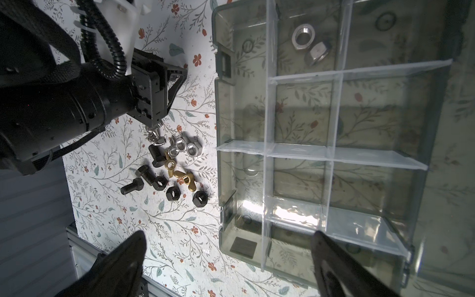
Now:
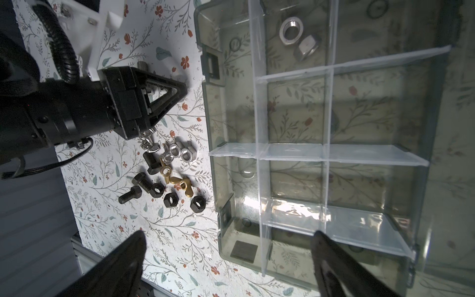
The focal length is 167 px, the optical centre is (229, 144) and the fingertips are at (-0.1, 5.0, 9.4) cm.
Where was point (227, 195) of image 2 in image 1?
[230, 192]
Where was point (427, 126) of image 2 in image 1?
[426, 134]
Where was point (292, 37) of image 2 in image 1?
[304, 43]
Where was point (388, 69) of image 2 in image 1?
[393, 78]
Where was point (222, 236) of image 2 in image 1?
[223, 231]
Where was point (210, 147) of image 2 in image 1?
[218, 142]
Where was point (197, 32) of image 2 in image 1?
[213, 31]
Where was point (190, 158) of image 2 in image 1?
[196, 153]
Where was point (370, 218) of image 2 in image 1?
[369, 220]
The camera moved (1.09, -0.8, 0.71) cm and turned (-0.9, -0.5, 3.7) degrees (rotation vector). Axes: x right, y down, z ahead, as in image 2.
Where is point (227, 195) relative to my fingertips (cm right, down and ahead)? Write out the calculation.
In image 1: (230, 192)
Lens distortion: small
Corrected for the turn = (230, 192) rotated by (0.9, 0.5, -3.7) degrees = (234, 189)
Shift in x = 234 − 227 = 7 px, too small to triangulate
Estimated depth ≈ 24.9 cm
Right of the camera ≈ -0.3 cm
Down from the camera ≈ 7.1 cm
Offset = (right, down, depth) − fingertips = (-0.3, 7.1, 24.9) − (-0.1, 5.0, 9.4) = (-0.2, 2.1, 15.5) cm
Would the fingertips close on that exact spot? no
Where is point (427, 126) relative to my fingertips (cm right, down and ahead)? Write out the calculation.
In image 1: (426, 134)
Lens distortion: small
Corrected for the turn = (426, 134) rotated by (0.9, 0.5, -3.7) degrees = (429, 118)
Shift in y = 118 − 126 = -8 px, too small to triangulate
Estimated depth ≈ 15.7 cm
Right of the camera = (x − centre x) × depth ÷ focal length = (427 − 229) × 15.7 ÷ 167 = 18.6 cm
Down from the camera = (y − centre y) × depth ÷ focal length = (126 − 144) × 15.7 ÷ 167 = -1.7 cm
Offset = (right, down, depth) − fingertips = (18.6, -1.7, 15.7) − (-0.1, 5.0, 9.4) = (18.7, -6.7, 6.3) cm
Would the fingertips close on that exact spot? no
